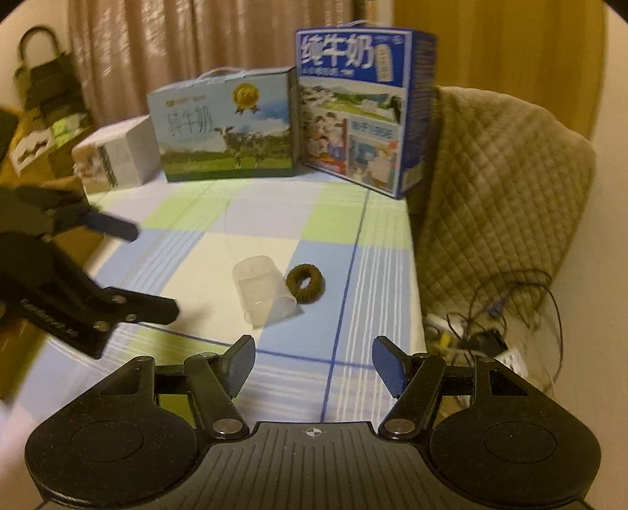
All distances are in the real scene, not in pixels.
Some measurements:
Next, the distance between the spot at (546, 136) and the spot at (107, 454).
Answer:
27.5 inches
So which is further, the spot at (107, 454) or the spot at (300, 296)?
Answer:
the spot at (300, 296)
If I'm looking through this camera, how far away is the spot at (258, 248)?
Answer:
15.4 inches
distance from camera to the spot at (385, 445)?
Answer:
2.0 inches
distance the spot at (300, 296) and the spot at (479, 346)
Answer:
19.7 inches
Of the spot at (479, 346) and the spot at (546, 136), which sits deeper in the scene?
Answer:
the spot at (479, 346)
